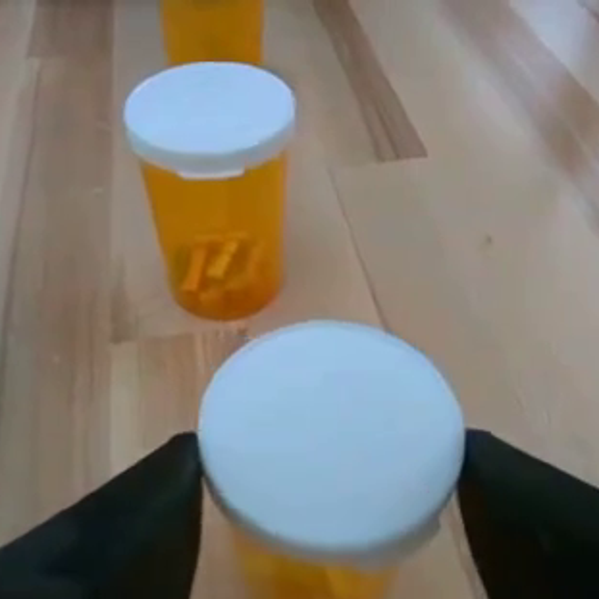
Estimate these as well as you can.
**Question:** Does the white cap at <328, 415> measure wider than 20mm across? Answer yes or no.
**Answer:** yes

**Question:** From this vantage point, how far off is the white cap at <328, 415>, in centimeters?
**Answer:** approx. 10.6cm

